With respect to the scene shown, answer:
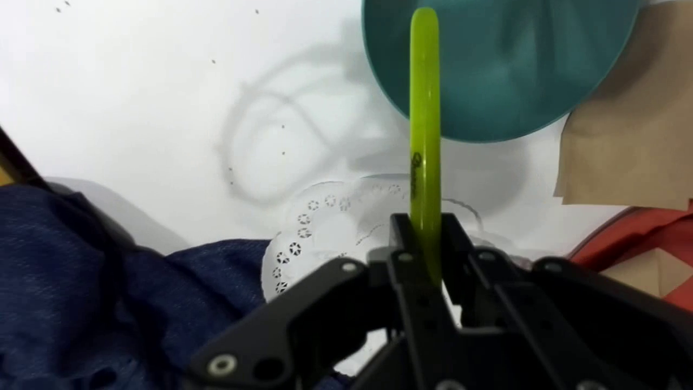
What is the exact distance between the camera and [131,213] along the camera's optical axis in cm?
40.5

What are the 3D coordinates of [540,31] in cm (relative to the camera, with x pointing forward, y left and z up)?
(31.1, -14.9, 12.9)

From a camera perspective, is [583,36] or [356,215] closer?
[583,36]

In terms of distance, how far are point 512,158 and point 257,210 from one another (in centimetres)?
25.3

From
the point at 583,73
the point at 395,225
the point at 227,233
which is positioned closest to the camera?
the point at 395,225

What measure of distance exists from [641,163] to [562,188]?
0.222ft

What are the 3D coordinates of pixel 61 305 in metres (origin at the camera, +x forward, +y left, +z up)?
(0.322, 0.232, -0.088)

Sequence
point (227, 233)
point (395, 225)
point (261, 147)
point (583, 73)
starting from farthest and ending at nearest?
point (227, 233) → point (261, 147) → point (583, 73) → point (395, 225)

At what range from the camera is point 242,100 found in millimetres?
345

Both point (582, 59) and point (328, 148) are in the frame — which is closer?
point (582, 59)

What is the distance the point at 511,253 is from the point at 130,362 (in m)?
0.387

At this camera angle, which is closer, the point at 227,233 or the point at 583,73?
the point at 583,73

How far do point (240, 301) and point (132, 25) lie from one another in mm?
280

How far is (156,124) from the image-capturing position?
1.167 feet

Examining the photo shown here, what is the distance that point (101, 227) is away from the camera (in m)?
0.399

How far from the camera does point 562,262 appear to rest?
12.1 cm

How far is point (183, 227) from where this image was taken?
41.4 cm

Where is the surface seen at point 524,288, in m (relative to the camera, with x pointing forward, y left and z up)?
(0.103, -0.046, -0.024)

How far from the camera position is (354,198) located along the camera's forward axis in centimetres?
39.1

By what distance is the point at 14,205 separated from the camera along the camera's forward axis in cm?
33.2

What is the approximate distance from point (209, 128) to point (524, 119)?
267 millimetres

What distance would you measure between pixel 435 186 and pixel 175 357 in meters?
0.380

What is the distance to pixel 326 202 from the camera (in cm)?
39.3
